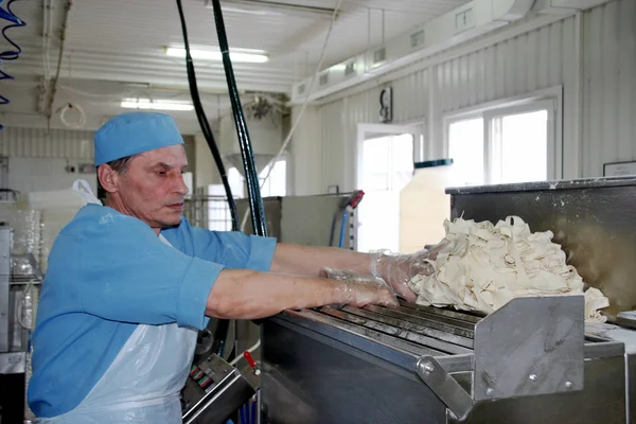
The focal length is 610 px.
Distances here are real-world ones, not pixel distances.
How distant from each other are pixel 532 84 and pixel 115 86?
4.89m

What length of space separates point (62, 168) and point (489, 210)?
9849mm

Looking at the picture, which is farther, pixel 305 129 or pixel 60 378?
pixel 305 129

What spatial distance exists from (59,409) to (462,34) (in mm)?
3189

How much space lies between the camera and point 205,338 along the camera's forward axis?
8.29 ft

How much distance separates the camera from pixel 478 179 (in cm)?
471

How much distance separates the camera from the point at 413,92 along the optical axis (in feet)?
17.9

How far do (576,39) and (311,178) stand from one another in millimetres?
4043

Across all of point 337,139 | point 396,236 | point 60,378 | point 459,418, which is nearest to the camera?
point 459,418

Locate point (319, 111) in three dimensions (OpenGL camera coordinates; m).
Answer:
(0.02, 1.20, -7.36)

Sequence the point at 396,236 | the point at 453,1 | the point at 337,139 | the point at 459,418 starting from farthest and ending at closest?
1. the point at 337,139
2. the point at 396,236
3. the point at 453,1
4. the point at 459,418

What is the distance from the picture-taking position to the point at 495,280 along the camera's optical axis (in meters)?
1.17

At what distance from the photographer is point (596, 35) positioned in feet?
11.9

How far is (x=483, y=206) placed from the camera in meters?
1.48

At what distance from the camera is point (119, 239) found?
4.05ft

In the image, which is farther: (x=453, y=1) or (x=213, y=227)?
(x=213, y=227)

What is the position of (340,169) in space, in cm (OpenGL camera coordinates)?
(25, 47, -679)

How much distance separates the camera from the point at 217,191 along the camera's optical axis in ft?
25.8

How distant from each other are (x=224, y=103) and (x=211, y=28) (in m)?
2.49

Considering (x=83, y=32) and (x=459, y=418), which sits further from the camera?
(x=83, y=32)

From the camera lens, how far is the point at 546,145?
13.2 ft

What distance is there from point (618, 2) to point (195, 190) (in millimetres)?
7234

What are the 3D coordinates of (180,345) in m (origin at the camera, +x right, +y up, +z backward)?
(-0.32, -0.31, -1.43)
